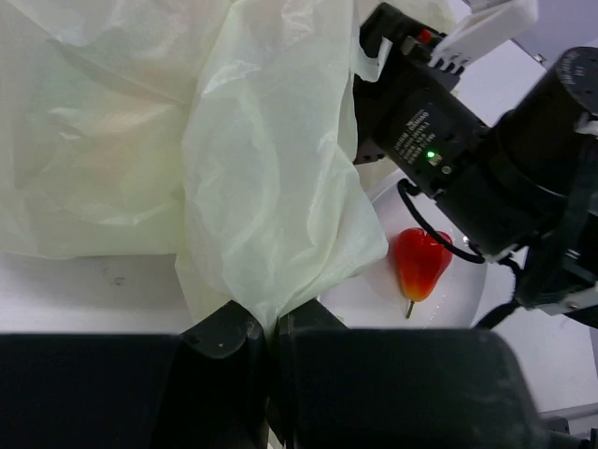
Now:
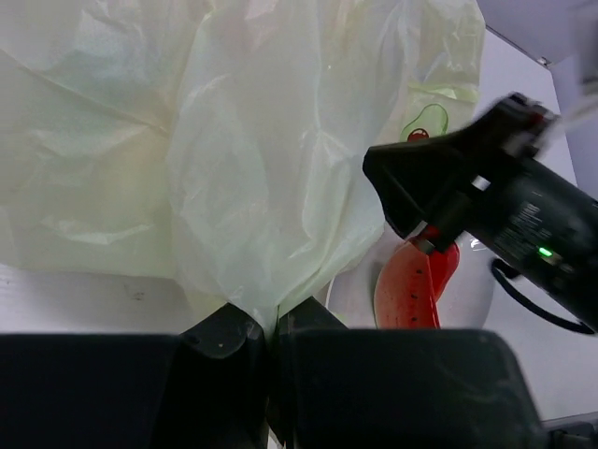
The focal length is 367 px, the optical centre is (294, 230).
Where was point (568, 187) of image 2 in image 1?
moved
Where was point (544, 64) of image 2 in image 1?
[540, 61]
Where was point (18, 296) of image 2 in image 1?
out of view
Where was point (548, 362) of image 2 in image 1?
[528, 359]
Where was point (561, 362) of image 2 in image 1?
[540, 359]
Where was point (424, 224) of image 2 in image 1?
moved
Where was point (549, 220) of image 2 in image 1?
moved
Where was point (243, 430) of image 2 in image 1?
on the gripper
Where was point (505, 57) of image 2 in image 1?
[503, 52]
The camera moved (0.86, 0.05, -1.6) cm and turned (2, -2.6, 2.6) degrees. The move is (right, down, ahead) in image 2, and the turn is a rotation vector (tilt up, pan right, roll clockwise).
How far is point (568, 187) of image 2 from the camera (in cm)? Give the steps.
Match in image 1: it moved, so can't triangulate
Depth by eye ≈ 19.2 cm
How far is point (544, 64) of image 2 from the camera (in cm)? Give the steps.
Match in image 1: (540, 61)
Lens distortion: small
With the camera's turn undone = (540, 61) rotated by (-2, 2.6, -2.6) degrees = (553, 60)
Disparity in x = 553 − 544 = 9 px, too small to triangulate
Depth by eye ≈ 84.1 cm
